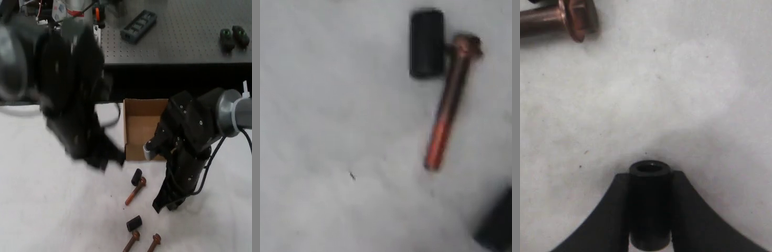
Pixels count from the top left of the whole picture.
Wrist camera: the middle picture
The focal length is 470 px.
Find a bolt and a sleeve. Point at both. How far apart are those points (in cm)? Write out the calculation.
Bolt: pixel (449, 107), depth ≈ 26.9 cm
Sleeve: pixel (428, 44), depth ≈ 27.0 cm
Difference across the image ≈ 3.8 cm
Depth difference = 27.0 - 26.9 = 0.1 cm
Total distance = √(difference across the image² + depth difference²) = √(3.8² + 0.1²) = 3.8 cm
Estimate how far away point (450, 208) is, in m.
0.272
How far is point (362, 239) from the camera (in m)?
0.268
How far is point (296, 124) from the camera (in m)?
0.273
